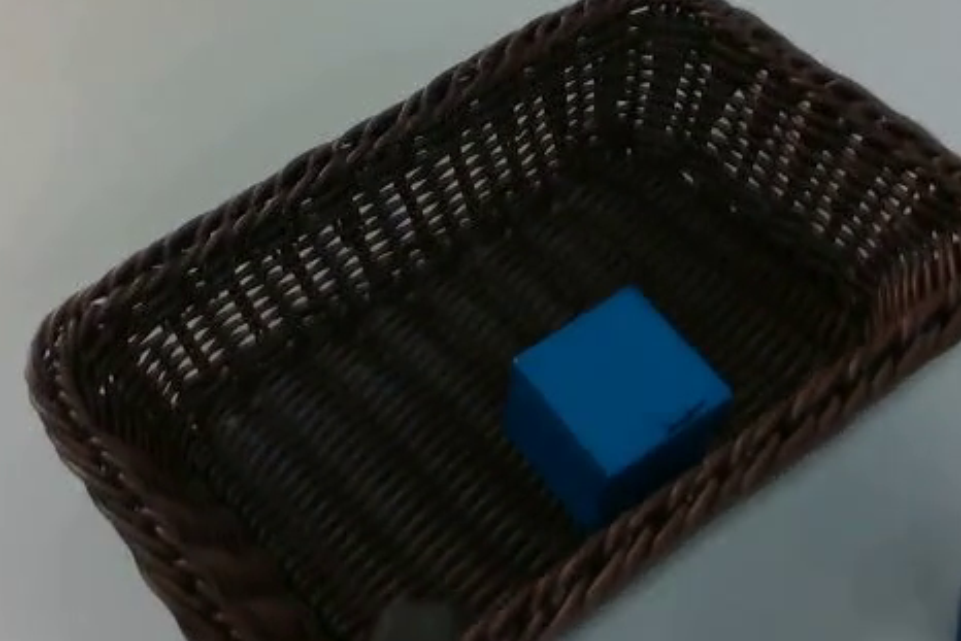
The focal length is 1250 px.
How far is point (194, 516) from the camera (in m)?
0.401
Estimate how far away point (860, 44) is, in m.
0.555
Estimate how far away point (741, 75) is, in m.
0.473
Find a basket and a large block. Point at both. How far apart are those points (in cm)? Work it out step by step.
Basket: at (374, 137), depth ≈ 45.2 cm
Large block: at (617, 402), depth ≈ 38.6 cm
Difference in the image plane ≈ 12.1 cm
Depth difference = 45.2 - 38.6 = 6.6 cm
Total distance = sqrt(difference in the image plane^2 + depth difference^2) = sqrt(12.1^2 + 6.6^2) = 13.8 cm
